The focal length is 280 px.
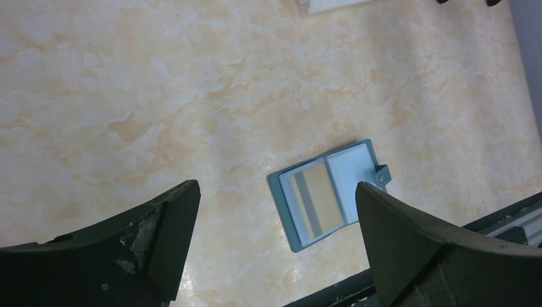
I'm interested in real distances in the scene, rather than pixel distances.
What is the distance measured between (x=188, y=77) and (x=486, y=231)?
0.568 metres

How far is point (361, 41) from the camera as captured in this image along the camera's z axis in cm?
42.7

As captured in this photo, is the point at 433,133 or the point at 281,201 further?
the point at 433,133

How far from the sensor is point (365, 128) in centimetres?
41.4

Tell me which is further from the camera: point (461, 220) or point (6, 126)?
point (461, 220)

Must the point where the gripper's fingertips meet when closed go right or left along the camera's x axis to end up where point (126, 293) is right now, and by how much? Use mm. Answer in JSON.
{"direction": "left", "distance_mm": 43}

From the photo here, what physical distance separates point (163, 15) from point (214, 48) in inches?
2.60

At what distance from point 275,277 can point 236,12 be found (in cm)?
33.7

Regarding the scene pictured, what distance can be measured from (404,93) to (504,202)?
309 millimetres

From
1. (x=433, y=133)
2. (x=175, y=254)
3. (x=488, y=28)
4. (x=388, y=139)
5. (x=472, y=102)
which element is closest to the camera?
(x=175, y=254)

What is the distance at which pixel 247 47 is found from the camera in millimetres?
353

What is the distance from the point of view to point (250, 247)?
33.0 cm

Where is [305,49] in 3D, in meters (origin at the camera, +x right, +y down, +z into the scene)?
(0.042, -0.146, 0.386)

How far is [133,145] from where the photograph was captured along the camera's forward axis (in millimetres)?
292

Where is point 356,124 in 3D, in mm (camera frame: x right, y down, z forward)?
(119, -43, 408)

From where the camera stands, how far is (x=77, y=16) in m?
0.284

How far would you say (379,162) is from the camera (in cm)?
41.7

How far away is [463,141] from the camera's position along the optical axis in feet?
1.629

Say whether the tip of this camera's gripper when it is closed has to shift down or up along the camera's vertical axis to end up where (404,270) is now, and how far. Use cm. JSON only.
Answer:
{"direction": "down", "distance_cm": 2.0}

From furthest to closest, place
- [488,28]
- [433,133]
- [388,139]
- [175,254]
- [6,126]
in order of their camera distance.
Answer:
[488,28], [433,133], [388,139], [6,126], [175,254]

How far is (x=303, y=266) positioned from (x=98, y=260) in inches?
12.59

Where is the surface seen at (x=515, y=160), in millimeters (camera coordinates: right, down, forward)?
(486, 15, 553)

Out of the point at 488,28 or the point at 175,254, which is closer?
the point at 175,254

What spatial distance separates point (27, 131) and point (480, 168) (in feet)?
2.189

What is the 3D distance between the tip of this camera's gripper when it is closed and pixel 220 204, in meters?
0.188

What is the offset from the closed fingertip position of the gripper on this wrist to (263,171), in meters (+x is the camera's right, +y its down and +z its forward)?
(-0.015, 0.002, 0.196)

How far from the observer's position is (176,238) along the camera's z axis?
4.60 inches
